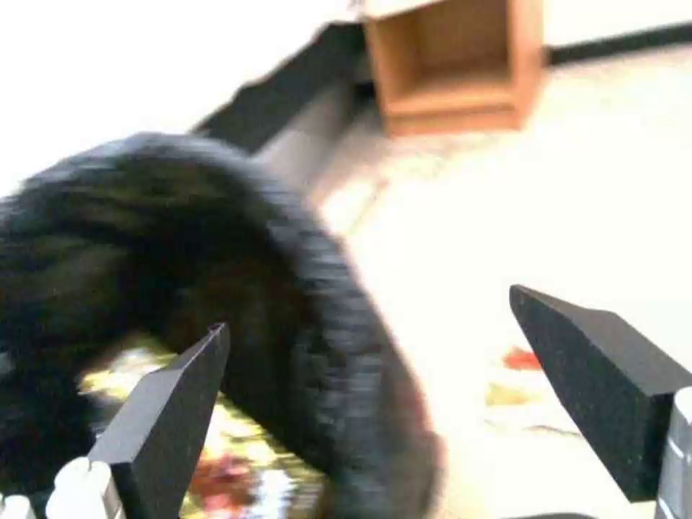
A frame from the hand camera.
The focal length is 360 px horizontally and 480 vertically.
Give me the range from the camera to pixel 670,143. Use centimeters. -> 69.6 cm
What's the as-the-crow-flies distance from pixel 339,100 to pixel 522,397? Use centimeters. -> 101.6 cm
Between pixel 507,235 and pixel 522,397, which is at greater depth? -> pixel 507,235
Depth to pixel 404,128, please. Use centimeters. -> 111.5 cm
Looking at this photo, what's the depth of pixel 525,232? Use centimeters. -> 66.7 cm
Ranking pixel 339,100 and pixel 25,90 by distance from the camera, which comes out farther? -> pixel 339,100
